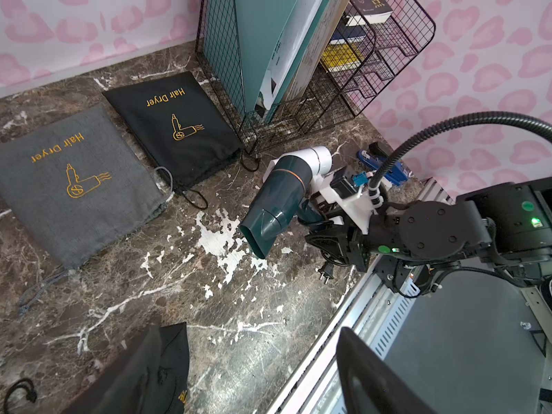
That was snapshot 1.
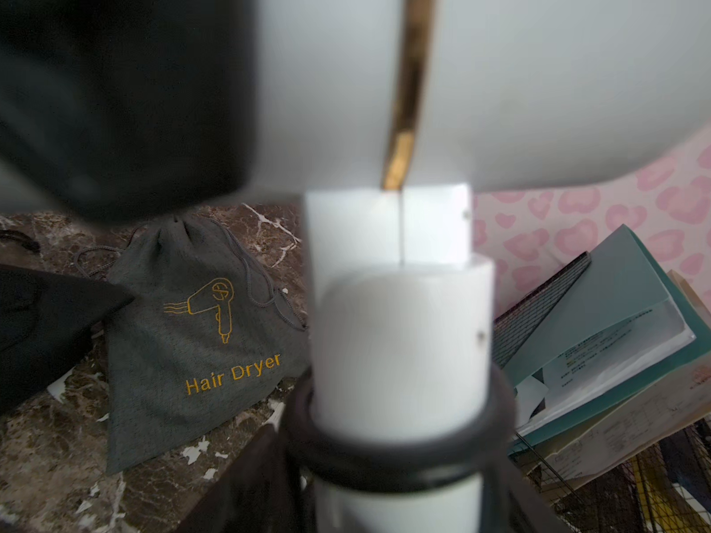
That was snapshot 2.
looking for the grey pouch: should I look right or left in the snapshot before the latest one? left
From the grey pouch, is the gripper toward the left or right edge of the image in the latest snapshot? right
